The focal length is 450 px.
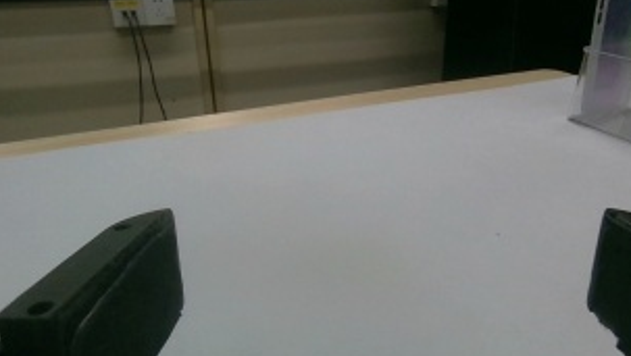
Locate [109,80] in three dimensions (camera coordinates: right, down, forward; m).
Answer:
(-0.602, -0.285, 1.368)

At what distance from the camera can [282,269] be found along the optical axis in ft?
0.828

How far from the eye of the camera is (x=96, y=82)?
53.29 inches

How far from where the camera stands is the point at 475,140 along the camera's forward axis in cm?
40.8

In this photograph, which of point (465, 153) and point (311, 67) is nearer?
point (465, 153)

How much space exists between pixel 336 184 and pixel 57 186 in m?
0.201

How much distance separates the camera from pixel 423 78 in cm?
194.6

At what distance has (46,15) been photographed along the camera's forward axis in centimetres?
123.7

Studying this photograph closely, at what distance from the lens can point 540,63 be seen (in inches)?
53.52

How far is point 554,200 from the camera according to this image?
0.316 meters

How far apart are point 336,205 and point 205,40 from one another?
1279 millimetres

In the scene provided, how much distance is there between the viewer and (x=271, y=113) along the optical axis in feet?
1.751

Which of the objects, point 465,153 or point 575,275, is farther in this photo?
point 465,153

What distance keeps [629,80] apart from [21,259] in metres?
0.487

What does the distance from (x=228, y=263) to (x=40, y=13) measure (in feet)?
4.161

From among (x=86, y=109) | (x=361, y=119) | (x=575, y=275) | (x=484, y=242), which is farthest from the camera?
(x=86, y=109)

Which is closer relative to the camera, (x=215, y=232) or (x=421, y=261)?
(x=421, y=261)

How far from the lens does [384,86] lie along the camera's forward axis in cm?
187.6

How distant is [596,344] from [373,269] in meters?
0.115

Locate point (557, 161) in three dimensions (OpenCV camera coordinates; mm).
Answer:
(204, -14, 371)

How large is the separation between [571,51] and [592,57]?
972mm

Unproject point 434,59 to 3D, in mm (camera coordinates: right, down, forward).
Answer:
(507, -503, 1921)

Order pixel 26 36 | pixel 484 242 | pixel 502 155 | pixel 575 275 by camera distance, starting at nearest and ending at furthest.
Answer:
1. pixel 575 275
2. pixel 484 242
3. pixel 502 155
4. pixel 26 36
